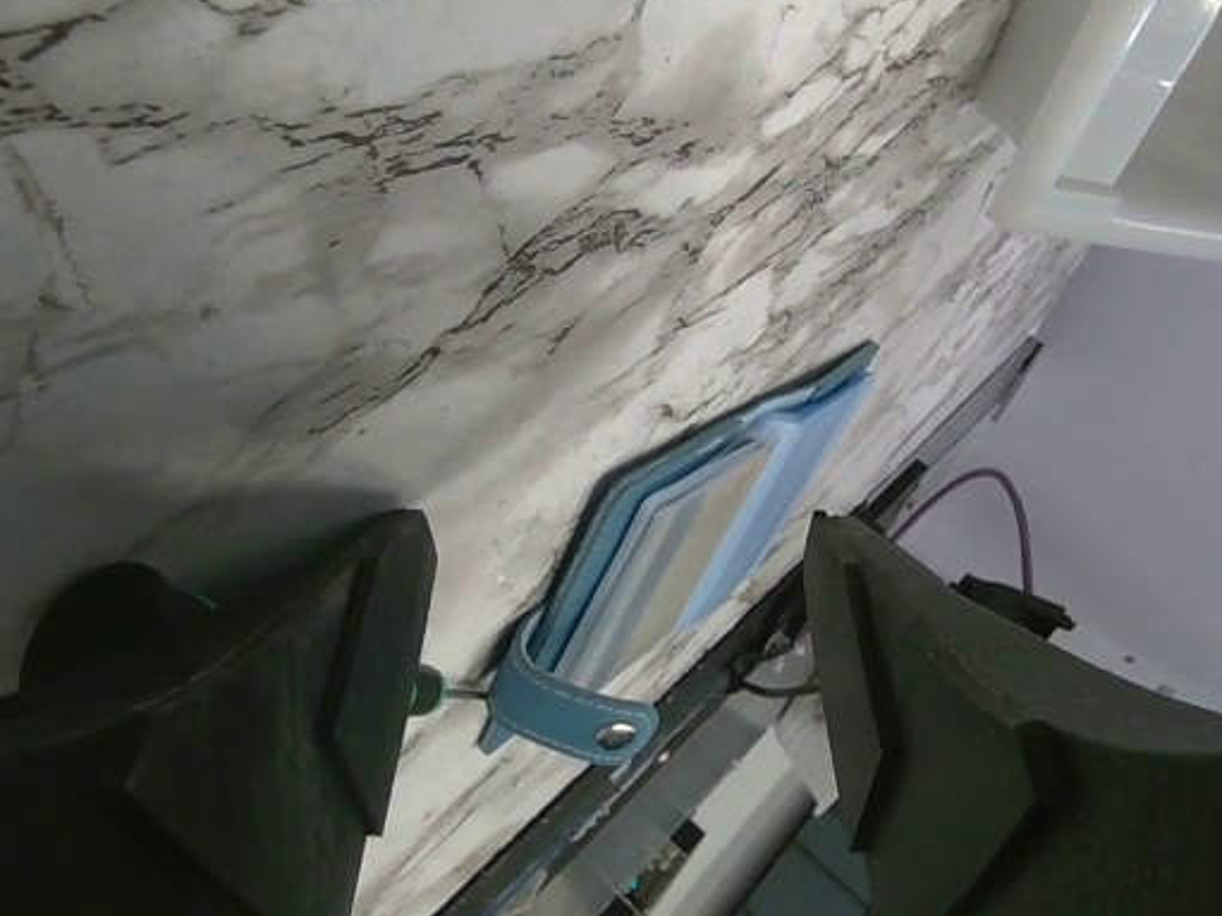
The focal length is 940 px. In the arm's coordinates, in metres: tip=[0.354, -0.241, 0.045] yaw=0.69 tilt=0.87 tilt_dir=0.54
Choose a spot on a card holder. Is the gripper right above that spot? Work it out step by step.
Card holder: pixel (680, 524)
Going straight down, the gripper lands at: (491, 437)
Gap right in the image ≈ 0.040 m
Gap up in the image ≈ -0.079 m
Image right, in the arm's axes = (cos(yaw), sin(yaw)) = (cos(0.69), sin(0.69)) = (0.771, 0.637)
Image up, in the arm's axes = (-sin(yaw), cos(yaw)) = (-0.637, 0.771)
Move = gap right * image right + gap up * image up = 0.040 * (0.771, 0.637) + (-0.079) * (-0.637, 0.771) = (0.081, -0.035) m
Goal = tip + move = (0.354, -0.241) + (0.081, -0.035) = (0.435, -0.276) m
Length of the move = sqrt(0.081^2 + (-0.035)^2) = 0.088 m
Lined up (within 0.02 m)? 0.088 >= 0.02, so no
